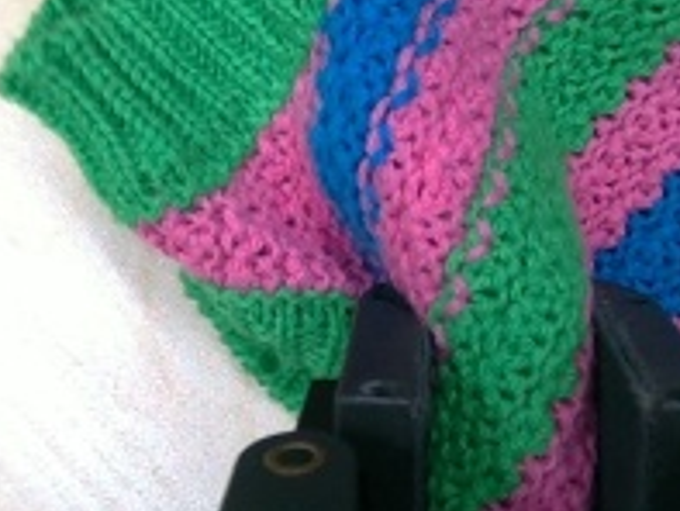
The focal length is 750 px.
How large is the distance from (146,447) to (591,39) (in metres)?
0.086

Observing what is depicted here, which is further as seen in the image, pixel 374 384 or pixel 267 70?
pixel 267 70

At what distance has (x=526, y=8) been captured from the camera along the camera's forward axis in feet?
0.303

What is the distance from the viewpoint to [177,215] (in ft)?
0.305

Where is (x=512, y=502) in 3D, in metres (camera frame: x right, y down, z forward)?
(0.019, 0.027, 0.079)

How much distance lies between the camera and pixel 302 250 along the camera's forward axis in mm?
93

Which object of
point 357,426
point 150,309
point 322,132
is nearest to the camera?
point 357,426

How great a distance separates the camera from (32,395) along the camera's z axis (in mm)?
120

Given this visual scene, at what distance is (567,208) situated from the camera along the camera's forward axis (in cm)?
8.9

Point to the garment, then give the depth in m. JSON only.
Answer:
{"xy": [526, 129], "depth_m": 0.090}

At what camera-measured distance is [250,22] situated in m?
0.095

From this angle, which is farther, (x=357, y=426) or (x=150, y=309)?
(x=150, y=309)

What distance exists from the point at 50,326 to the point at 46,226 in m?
0.016

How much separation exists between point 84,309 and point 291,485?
0.068m

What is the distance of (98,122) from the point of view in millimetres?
95

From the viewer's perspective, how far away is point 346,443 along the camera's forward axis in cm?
6.9

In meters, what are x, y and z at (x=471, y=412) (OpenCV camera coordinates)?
(0.015, 0.017, 0.081)
